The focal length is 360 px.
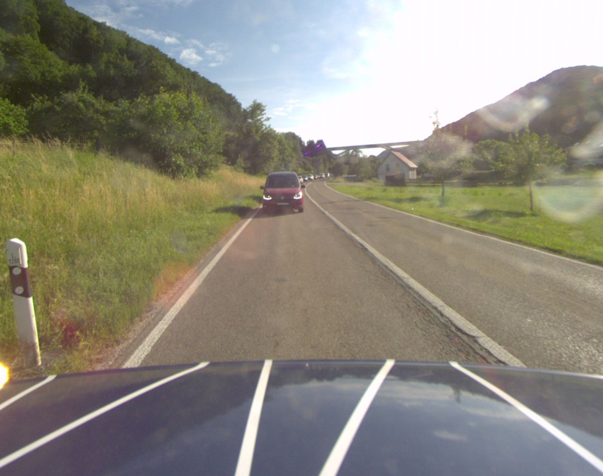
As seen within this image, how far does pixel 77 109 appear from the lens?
106 feet

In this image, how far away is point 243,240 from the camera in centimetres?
964

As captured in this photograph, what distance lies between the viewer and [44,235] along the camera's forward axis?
6.39 metres

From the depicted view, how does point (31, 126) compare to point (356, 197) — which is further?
point (31, 126)

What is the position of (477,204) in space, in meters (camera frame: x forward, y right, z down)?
(22.98, 10.50, -2.16)

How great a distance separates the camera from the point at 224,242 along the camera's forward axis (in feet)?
31.2

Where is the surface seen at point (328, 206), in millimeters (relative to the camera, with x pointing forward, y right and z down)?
(18580, 1248, -1627)

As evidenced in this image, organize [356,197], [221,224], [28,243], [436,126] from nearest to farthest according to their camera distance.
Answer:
[28,243]
[221,224]
[356,197]
[436,126]

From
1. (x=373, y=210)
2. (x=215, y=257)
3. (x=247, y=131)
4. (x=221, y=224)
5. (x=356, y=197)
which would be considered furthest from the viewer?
(x=247, y=131)

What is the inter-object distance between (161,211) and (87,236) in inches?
159

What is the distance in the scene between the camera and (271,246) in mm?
8825

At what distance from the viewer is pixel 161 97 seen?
70.7ft

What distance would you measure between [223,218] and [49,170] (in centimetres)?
565

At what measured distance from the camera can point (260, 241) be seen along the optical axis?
9.38 m

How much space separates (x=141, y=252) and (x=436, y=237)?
23.1 ft

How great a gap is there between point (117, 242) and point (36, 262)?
222 centimetres

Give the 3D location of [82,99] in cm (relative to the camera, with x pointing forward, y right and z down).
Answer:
(3350, -2267, -1401)

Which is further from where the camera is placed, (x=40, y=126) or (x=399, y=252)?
(x=40, y=126)

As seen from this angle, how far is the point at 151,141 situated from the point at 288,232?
42.5ft

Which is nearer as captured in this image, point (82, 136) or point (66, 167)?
point (66, 167)

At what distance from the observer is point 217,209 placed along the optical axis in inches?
628

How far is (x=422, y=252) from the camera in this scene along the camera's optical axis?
781cm

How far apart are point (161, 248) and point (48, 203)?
323 centimetres
